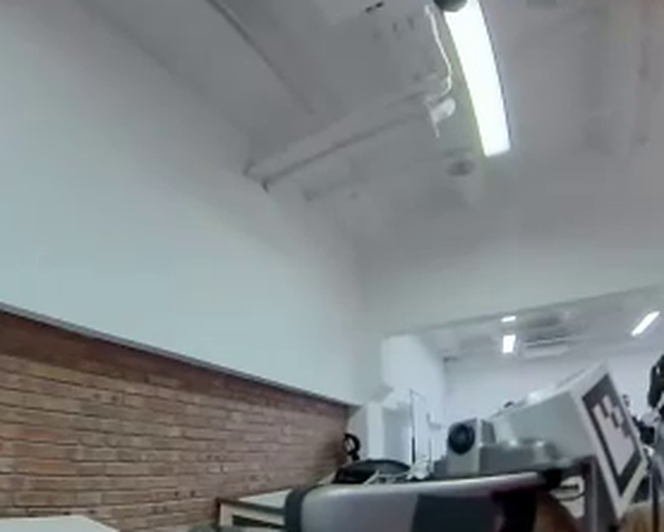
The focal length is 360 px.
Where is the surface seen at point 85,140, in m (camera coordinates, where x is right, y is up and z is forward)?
(-1.003, 0.600, 1.324)

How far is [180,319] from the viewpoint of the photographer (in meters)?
1.540

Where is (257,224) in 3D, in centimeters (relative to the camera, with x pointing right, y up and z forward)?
(-48.0, 28.8, 242.2)

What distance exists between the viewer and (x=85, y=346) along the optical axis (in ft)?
3.871

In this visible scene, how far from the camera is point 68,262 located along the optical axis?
109.6 centimetres

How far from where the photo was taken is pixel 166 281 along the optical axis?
153.2cm

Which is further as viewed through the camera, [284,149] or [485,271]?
[485,271]

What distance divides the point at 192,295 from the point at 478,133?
7.056ft

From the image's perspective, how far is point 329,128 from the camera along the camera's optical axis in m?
2.305

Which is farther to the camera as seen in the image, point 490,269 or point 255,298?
point 490,269

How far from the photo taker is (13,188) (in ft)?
3.174

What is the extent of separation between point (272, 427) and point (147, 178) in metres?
1.683

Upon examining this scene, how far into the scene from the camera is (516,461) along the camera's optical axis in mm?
166

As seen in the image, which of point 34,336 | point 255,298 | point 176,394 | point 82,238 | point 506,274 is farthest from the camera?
point 506,274

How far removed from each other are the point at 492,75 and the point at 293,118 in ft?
4.294

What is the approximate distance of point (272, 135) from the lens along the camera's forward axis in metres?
2.742

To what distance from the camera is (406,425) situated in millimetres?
4047

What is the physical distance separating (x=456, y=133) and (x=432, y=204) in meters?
0.965

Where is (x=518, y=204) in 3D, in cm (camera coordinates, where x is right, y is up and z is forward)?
(172.9, 59.4, 346.7)

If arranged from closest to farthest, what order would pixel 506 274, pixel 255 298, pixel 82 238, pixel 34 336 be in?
pixel 34 336
pixel 82 238
pixel 255 298
pixel 506 274

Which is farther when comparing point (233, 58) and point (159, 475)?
point (233, 58)

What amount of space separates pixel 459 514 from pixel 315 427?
9.320 ft

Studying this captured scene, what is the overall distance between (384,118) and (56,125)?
5.725 ft
